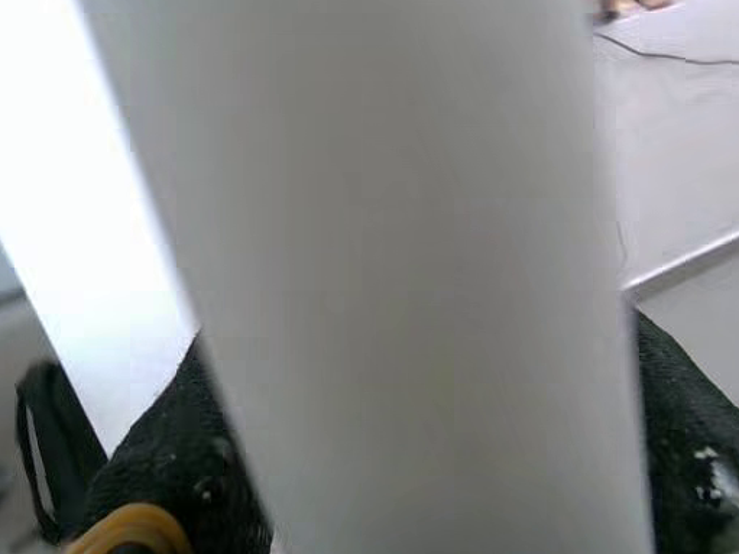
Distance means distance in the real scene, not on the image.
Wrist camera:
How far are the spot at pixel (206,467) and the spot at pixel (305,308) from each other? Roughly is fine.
Approx. 2 cm.
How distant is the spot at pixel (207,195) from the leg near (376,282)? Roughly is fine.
Approx. 2 cm.
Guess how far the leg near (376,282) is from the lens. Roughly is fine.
Approx. 6 cm.
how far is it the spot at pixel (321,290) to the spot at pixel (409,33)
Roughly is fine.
Approx. 3 cm.
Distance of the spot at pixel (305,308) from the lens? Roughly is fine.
Approx. 6 cm.
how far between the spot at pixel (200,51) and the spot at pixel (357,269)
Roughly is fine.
Approx. 3 cm.
